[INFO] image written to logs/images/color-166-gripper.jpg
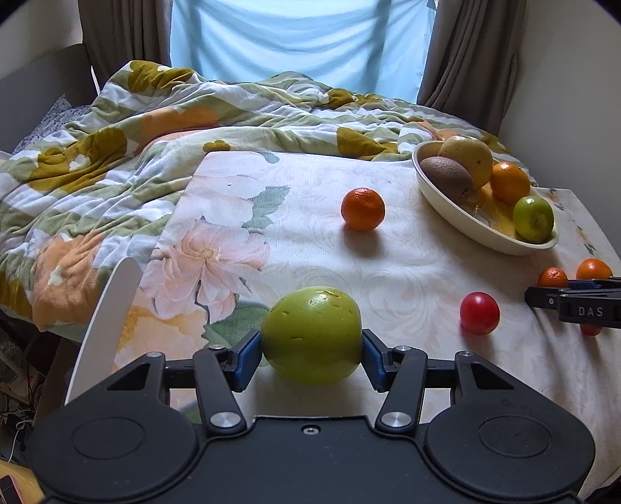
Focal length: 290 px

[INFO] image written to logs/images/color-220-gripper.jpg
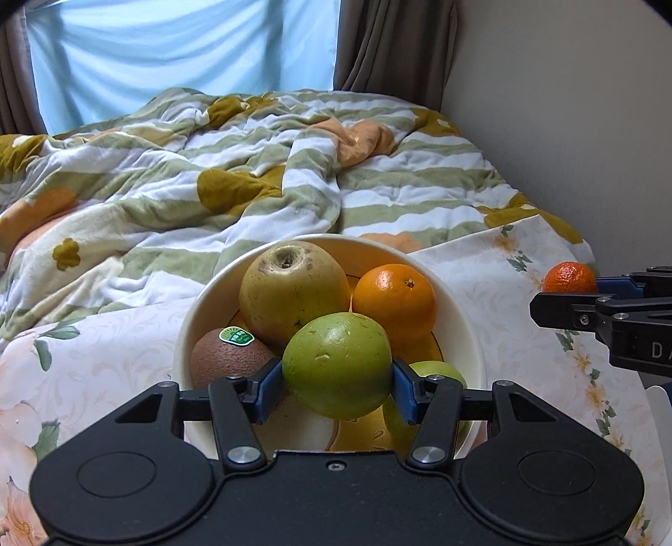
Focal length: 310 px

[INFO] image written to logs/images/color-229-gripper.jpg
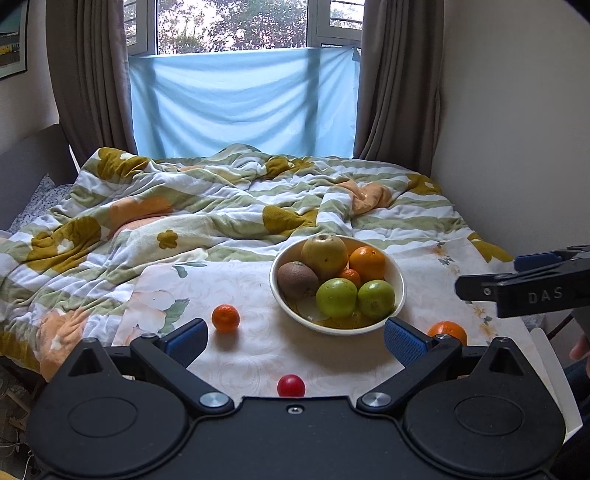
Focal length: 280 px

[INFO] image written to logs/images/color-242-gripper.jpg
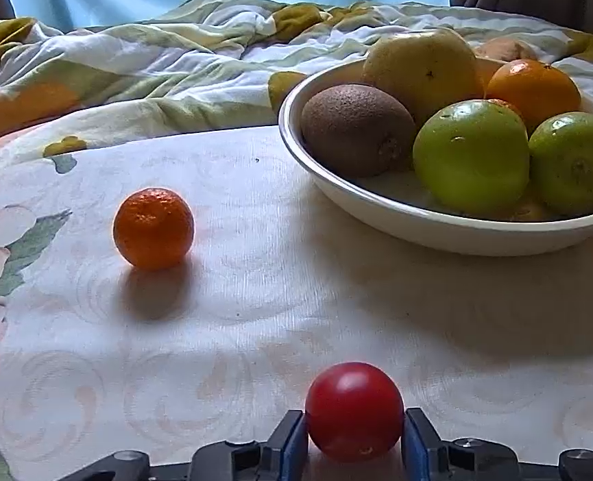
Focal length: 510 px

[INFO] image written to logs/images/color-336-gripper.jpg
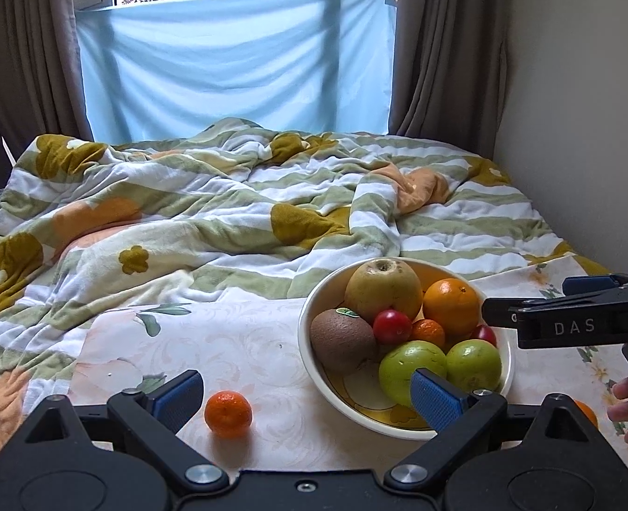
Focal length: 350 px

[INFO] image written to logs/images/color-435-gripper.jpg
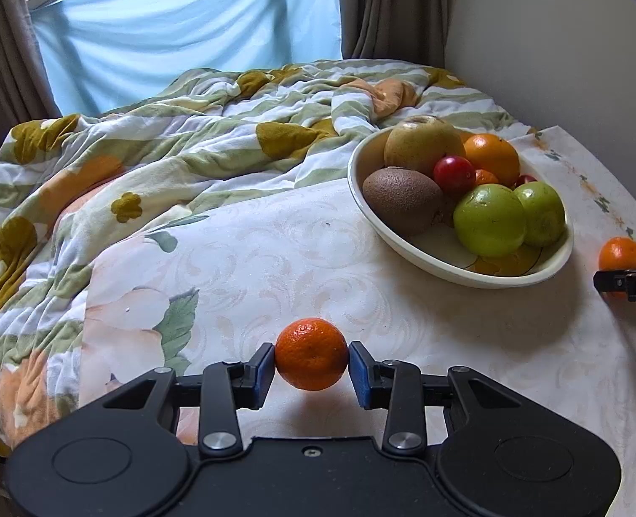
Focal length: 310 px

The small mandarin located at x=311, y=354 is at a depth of 13.0 cm.
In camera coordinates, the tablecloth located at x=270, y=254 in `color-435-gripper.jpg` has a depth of 23.3 cm.
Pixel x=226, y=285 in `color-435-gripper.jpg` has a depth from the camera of 21.7 cm.
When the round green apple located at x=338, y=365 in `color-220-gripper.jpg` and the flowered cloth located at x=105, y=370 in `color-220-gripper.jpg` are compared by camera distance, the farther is the flowered cloth.
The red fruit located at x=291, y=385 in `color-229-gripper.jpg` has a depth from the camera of 26.9 cm.
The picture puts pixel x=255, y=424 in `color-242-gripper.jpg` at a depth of 16.6 cm.
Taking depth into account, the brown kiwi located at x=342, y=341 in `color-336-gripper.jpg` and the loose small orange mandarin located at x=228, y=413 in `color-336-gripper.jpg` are 10.5 cm apart.
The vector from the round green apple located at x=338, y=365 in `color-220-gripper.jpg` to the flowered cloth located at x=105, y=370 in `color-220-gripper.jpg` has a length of 19.5 cm.
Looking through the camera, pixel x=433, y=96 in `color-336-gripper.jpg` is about 124.0 cm away.
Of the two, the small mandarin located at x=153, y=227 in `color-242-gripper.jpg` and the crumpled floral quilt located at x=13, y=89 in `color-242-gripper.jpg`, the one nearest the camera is the small mandarin.
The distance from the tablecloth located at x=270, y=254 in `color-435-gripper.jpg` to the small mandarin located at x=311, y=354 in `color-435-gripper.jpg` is 11.7 cm.
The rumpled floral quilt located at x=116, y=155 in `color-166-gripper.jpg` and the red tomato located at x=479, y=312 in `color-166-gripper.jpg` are 89.0 cm apart.
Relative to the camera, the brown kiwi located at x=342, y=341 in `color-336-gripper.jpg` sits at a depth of 27.0 cm.
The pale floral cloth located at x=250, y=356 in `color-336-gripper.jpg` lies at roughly 30.6 cm from the camera.
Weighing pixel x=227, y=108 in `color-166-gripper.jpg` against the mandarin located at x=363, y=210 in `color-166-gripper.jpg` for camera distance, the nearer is the mandarin located at x=363, y=210 in `color-166-gripper.jpg`.
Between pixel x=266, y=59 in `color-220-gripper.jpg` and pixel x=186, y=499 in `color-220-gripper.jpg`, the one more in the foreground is pixel x=186, y=499 in `color-220-gripper.jpg`.
